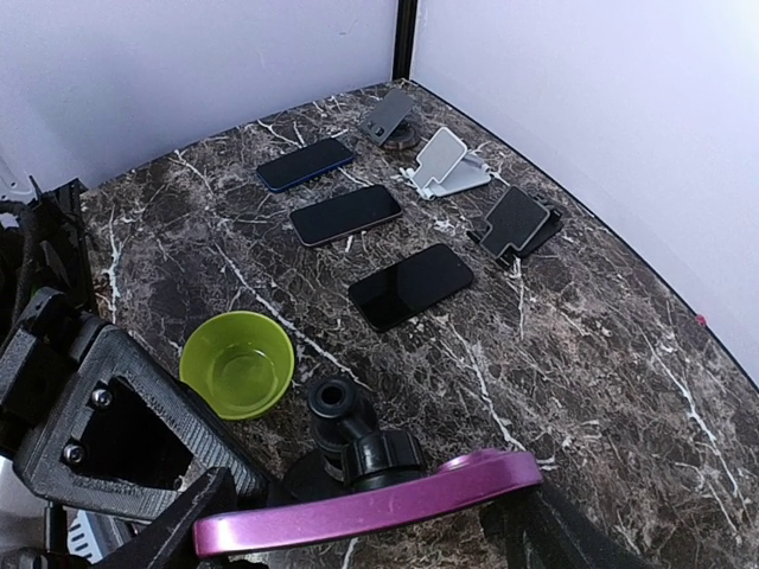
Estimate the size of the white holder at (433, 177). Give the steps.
Physical size ≈ 8.8 cm
Edges: (422, 150), (464, 190)
Apparent size = √((464 − 422)² + (190 − 150)²) = 58 px
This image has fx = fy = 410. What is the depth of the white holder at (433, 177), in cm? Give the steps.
Depth = focal length × physical size ÷ apparent size = 410 × 8.8 ÷ 58 = 62.2 cm
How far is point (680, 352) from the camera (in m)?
0.44
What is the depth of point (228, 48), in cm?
60.7
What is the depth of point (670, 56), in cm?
37.9
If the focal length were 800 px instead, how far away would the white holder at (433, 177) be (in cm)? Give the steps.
Depth = focal length × physical size ÷ apparent size = 800 × 8.8 ÷ 58 = 121.4 cm
